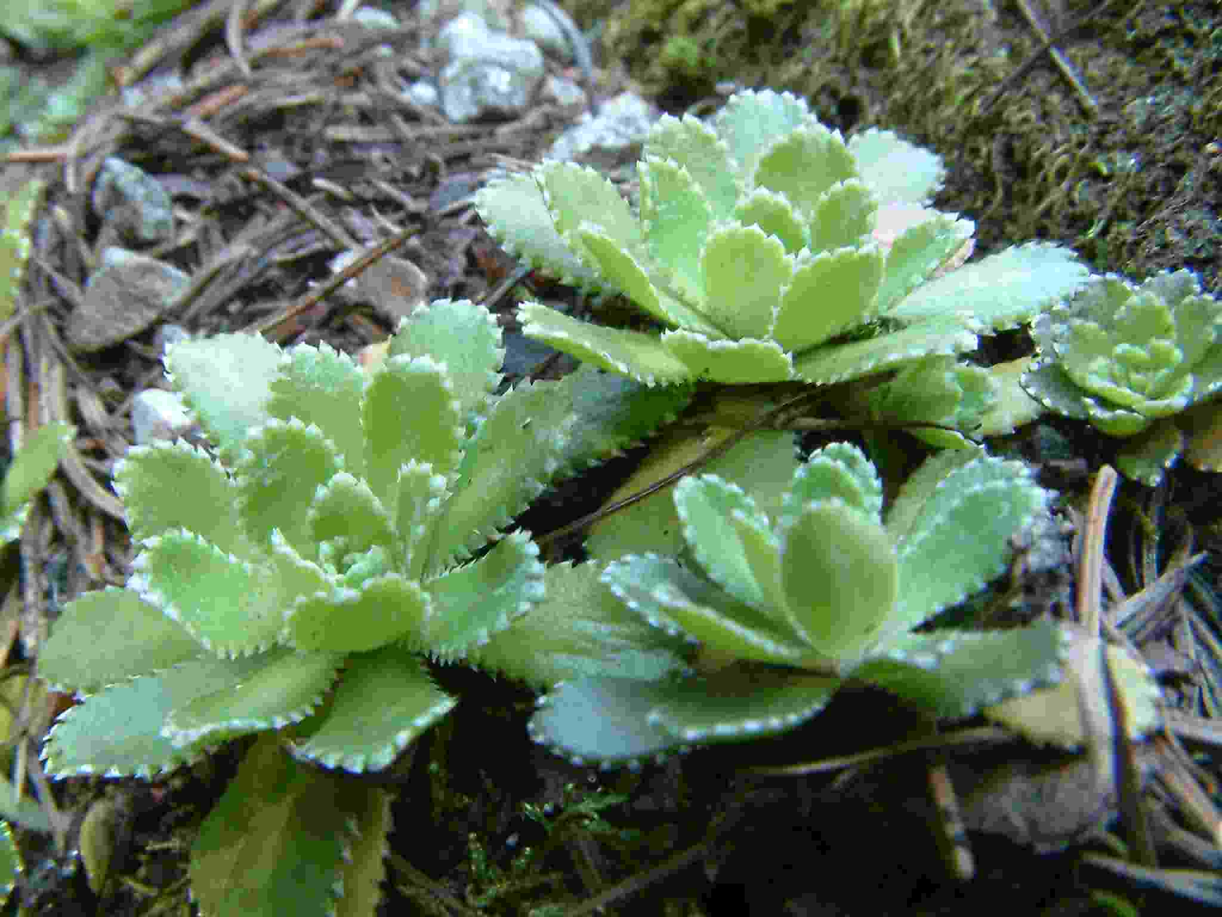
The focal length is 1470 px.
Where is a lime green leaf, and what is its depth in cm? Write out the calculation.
Pixel: (579, 636)
Opposite edges: (472, 651), (684, 643)
Apparent span = √((684 - 472)² + (651 - 643)²) = 212 px
Physical span ≈ 1.7 cm
Depth = focal length × physical span / apparent span = 1470 × 1.7 / 212 = 11.8 cm
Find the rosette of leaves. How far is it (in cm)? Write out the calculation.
Pixel: (765, 252)
Opposite edges: (491, 233), (1083, 276)
Apparent span = √((1083 - 491)² + (276 - 233)²) = 594 px
Physical span ≈ 5.0 cm
Depth = focal length × physical span / apparent span = 1470 × 5.0 / 594 = 12.4 cm
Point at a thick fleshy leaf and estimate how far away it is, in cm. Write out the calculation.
Pixel: (136, 720)
Opposite edges: (48, 767), (261, 659)
Apparent span = √((261 - 48)² + (767 - 659)²) = 239 px
Physical span ≈ 1.9 cm
Depth = focal length × physical span / apparent span = 1470 × 1.9 / 239 = 11.7 cm
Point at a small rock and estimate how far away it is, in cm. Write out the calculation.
Pixel: (123, 299)
Opposite edges: (68, 342), (169, 264)
Apparent span = √((169 - 68)² + (342 - 264)²) = 128 px
Physical span ≈ 1.4 cm
Depth = focal length × physical span / apparent span = 1470 × 1.4 / 128 = 16.1 cm
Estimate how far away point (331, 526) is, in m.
0.117
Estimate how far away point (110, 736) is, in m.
0.114
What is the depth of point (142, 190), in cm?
16.7
